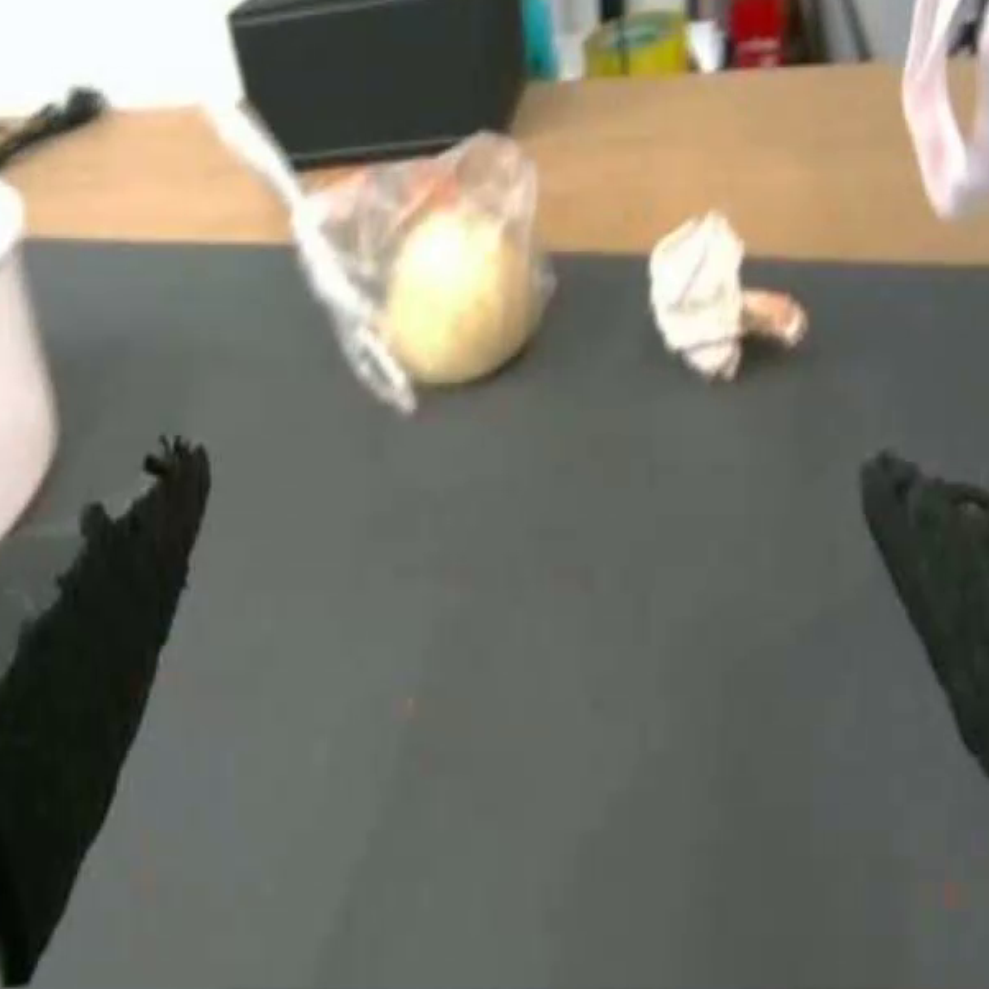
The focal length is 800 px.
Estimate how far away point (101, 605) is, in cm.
9.4
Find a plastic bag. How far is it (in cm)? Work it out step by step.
Pixel: (431, 275)
Opposite edges: (304, 269), (518, 150)
Span in pixels = sqrt((518 - 304)**2 + (269 - 150)**2) = 245 px
Actual span ~ 10.9 cm
Distance from the camera = focal length * actual span / span in pixels = 800 * 10.9 / 245 = 35.6 cm
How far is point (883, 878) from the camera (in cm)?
22.0
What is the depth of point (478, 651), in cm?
28.8
